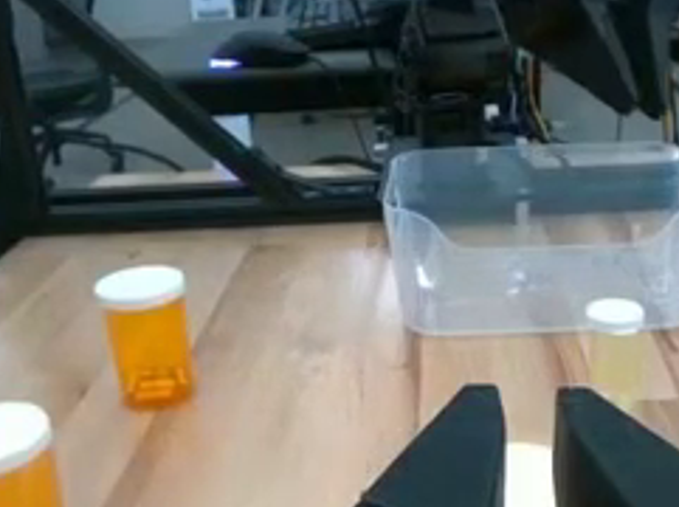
Q: Suppose the right side of the image were blacked out. Would the orange bottle at pixel [139, 297] be hidden?
A: No
Q: If the right half of the photo were blacked out, could you still see the orange bottle at pixel [139, 297]?
A: Yes
